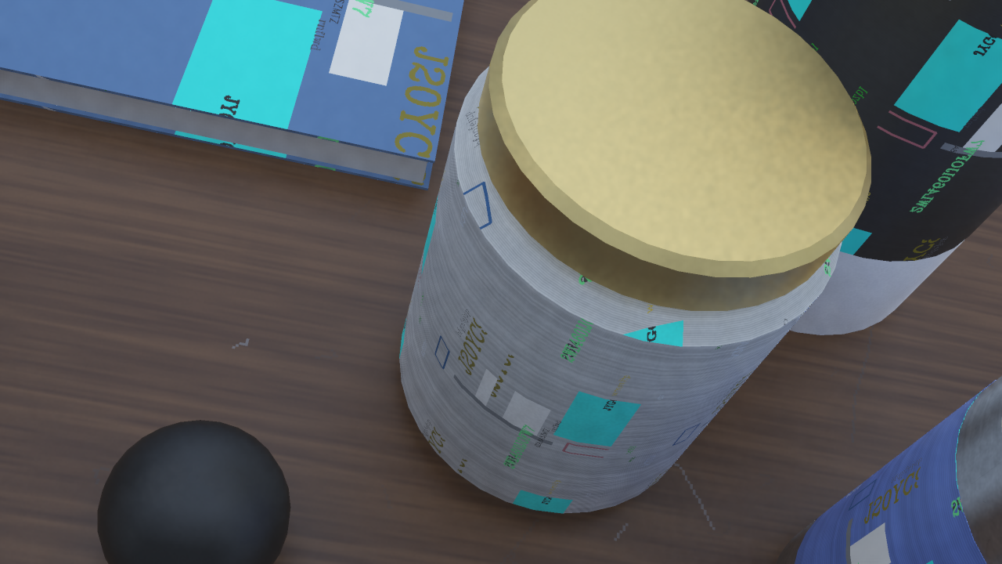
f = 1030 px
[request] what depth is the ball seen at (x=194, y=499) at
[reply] Its depth is about 20.4cm.
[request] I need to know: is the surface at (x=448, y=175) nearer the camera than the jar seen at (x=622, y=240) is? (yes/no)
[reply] No.
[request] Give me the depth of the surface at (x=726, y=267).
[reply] The camera is 17.3cm from the surface at (x=726, y=267).
